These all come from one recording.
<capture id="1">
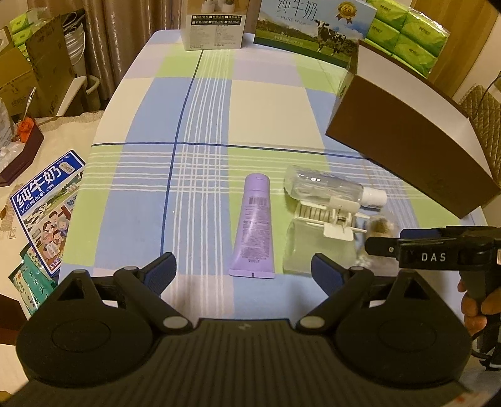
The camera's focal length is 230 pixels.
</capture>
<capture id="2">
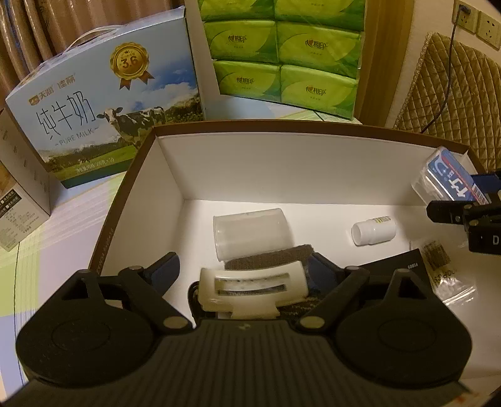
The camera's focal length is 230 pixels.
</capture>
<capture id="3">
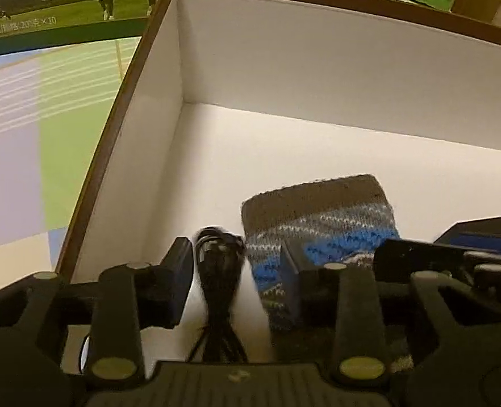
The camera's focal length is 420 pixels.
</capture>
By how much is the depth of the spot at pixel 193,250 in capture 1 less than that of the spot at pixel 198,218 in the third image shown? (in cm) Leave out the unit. 3.9
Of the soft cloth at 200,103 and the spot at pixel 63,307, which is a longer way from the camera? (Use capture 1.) soft cloth at 200,103
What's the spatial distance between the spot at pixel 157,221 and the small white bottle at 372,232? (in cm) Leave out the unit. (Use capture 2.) 21.9
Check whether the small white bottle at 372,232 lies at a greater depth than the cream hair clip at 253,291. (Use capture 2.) yes
